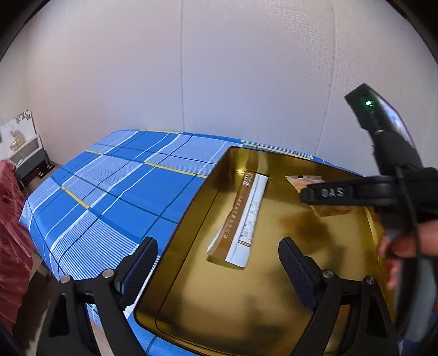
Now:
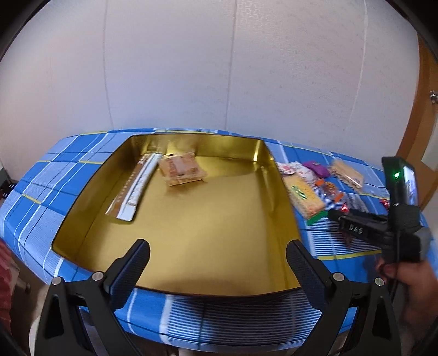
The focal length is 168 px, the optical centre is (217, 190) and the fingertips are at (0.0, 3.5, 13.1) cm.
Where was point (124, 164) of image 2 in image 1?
[219, 183]
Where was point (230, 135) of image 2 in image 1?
[349, 172]
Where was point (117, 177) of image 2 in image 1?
[212, 199]
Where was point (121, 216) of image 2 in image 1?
[232, 259]
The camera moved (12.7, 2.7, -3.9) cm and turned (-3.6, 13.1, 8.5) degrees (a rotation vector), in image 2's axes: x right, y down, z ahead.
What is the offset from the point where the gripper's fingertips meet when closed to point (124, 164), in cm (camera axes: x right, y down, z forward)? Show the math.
Same point in image 1: (219, 183)
Lens distortion: too large to triangulate
Depth: about 29.7 cm
Right of the camera: about -18.6 cm
Down from the camera: about -5.1 cm
Offset = (right, down, depth) - fingertips = (-18.6, -5.1, 29.7) - (0.0, 3.5, 13.1) = (-18.6, -8.6, 16.6) cm
Is that point where the fingertips would close? no
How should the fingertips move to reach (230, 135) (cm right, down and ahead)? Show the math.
Same point in image 1: (349, 172)
Lens distortion: too large to triangulate
Depth: about 31.6 cm
Right of the camera: about 2.6 cm
Down from the camera: about -10.7 cm
Offset = (right, down, depth) - fingertips = (2.6, -10.7, 31.6) - (0.0, 3.5, 13.1) = (2.6, -14.2, 18.5) cm
Is that point where the fingertips would close? no
